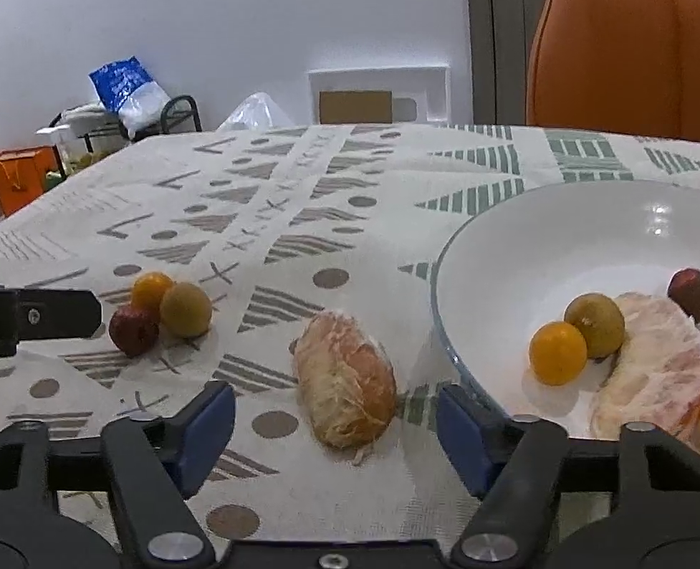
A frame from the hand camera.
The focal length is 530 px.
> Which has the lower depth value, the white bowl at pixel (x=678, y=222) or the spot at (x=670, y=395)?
the spot at (x=670, y=395)
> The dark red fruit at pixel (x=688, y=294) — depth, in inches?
7.9 inches
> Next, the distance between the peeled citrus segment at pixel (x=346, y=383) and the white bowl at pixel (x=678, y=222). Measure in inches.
7.6 inches
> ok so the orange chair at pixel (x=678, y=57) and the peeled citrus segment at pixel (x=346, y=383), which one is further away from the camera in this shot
the orange chair
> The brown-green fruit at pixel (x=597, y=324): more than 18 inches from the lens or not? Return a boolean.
false
